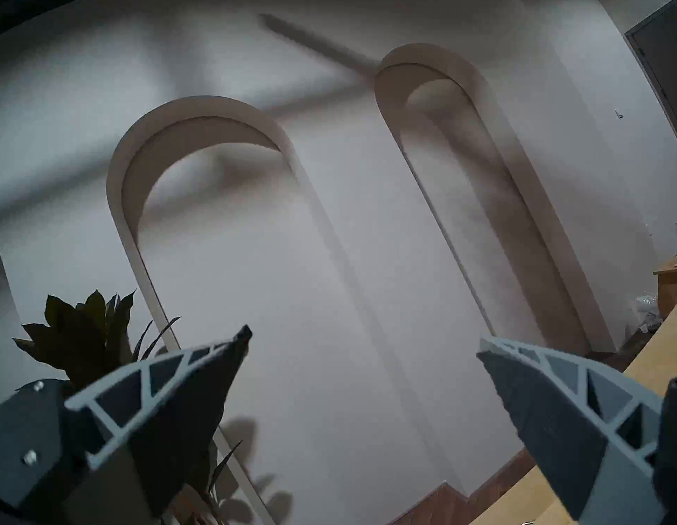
Work out how far the table at 676,338 is from the camera's viewpoint. (in meters)

About 0.60 meters.

Distance, the table at 676,338 to pixel 592,80 in meters?

About 3.07 meters.

What is the distance between pixel 374,7 and pixel 581,55, measured point to point in meters?

About 2.22 meters.

i need the depth for pixel 374,7
(in meters)

About 1.77 meters.

